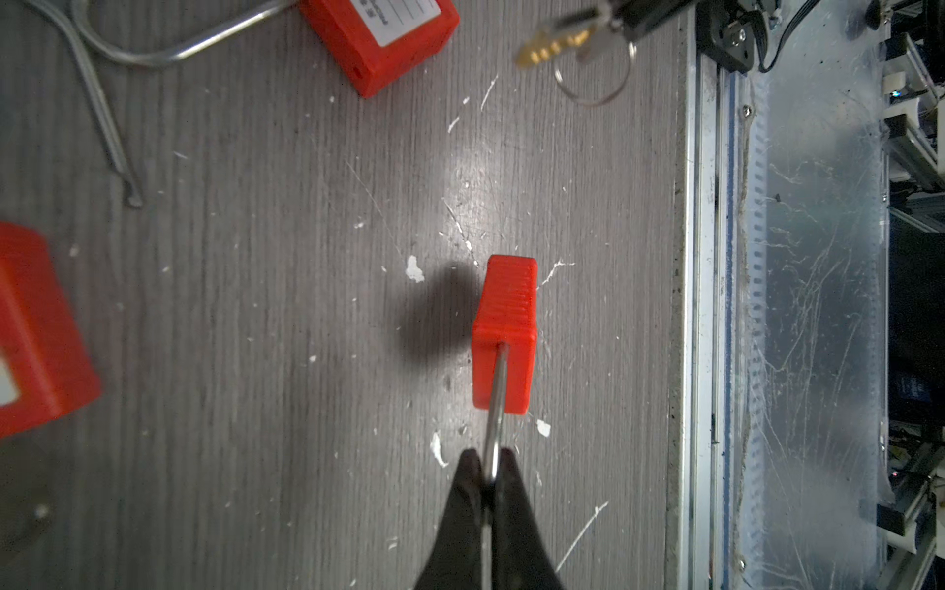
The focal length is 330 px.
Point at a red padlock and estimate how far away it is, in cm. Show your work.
Position in the image: (506, 332)
Edges: (472, 331), (537, 337)
Size in pixels = √((537 − 472)² + (337 − 331)²) = 65 px
Actual size ≈ 2.0 cm
Depth = focal length × actual size / size in pixels = 330 × 2.0 / 65 = 10.2 cm
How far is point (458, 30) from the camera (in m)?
0.152
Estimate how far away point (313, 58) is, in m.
0.122
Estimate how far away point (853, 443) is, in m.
0.433
